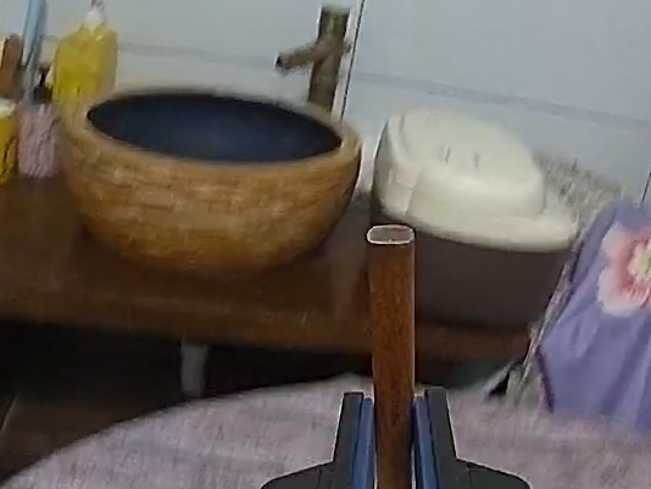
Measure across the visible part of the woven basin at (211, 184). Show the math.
Actual span ≈ 35.7 cm
Edge pixels: (57, 168), (351, 195)
Span in the image = sqrt((351 - 57)^2 + (195 - 168)^2) = 295 px
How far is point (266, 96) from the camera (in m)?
1.089
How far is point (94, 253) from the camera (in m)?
0.853
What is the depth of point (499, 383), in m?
0.906
